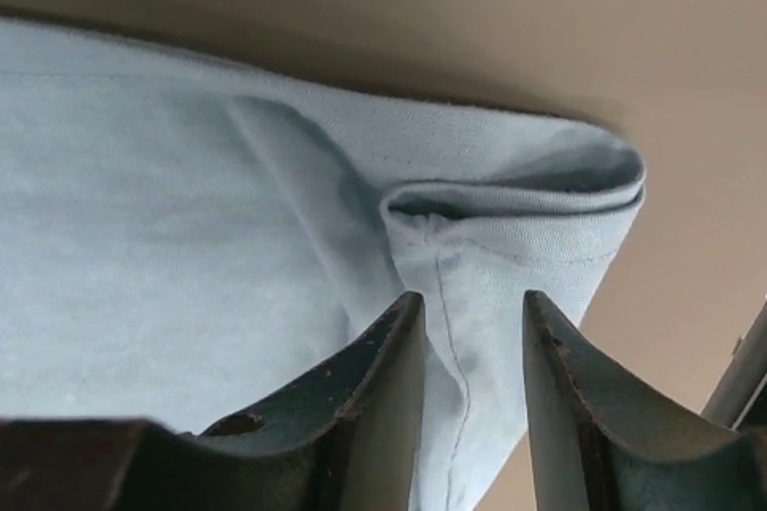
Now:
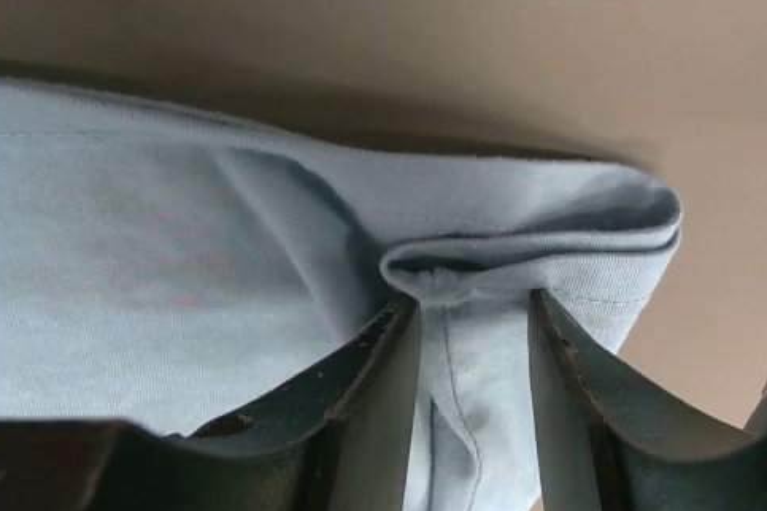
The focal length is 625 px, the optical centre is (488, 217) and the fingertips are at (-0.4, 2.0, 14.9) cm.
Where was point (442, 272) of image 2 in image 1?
[435, 217]
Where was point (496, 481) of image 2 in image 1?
[481, 420]
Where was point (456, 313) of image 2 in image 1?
[448, 264]
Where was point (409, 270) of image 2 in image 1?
[406, 213]
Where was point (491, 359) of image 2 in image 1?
[479, 306]
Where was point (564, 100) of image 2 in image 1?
[532, 60]
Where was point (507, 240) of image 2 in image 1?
[492, 190]
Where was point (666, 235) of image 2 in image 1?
[631, 193]
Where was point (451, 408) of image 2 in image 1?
[447, 353]
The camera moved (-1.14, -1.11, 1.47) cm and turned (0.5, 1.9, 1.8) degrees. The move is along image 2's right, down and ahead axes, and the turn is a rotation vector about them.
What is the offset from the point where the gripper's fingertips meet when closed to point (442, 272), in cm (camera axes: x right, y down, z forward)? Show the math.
Same point in image 1: (435, 217)
Lens distortion: small
Without the rotation = (435, 217) rotated by (-0.5, -1.9, -1.8) degrees = (414, 224)
Shift in y = 224 - 272 = -48 px
Pixels from centre = 224 - 217 = 7 px
Depth = (focal length · move down - pixels from centre · move ahead) / shift = (625 · (-1.11) - 7 · 1.47) / (-48) = (-693.75 - 10.29) / (-48) = -704.04 / (-48) = 14.7 cm
Right of the camera = (x - centre x) · depth / focal length = (442 - 488) · 14.7 / 625 = -1.1 cm
Down from the camera = (y - centre y) · depth / focal length = (272 - 217) · 14.7 / 625 = 1.3 cm
From the fingertips = (right, down, depth) - fingertips = (-1.1, 1.3, 14.7) - (-0.4, 2.0, 14.9) = (-0.7, -0.7, -0.2) cm
Is that point where the fingertips would close? yes
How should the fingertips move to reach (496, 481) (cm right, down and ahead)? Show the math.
Same point in image 1: (481, 420)
Lens distortion: small
Without the rotation = (481, 420) rotated by (-0.5, -1.9, -1.8) degrees = (467, 427)
Shift in y = 427 - 481 = -54 px
Pixels from centre = 427 - 217 = 210 px
Depth = (focal length · move down - pixels from centre · move ahead) / shift = (625 · (-1.11) - 210 · 1.47) / (-54) = (-693.75 - 308.7) / (-54) = -1002.45 / (-54) = 18.6 cm
Right of the camera = (x - centre x) · depth / focal length = (496 - 488) · 18.6 / 625 = 0.2 cm
Down from the camera = (y - centre y) · depth / focal length = (481 - 217) · 18.6 / 625 = 7.9 cm
From the fingertips = (right, down, depth) - fingertips = (0.2, 7.9, 18.6) - (-0.4, 2.0, 14.9) = (0.6, 5.9, 3.7) cm
Is that point where the fingertips would close? no
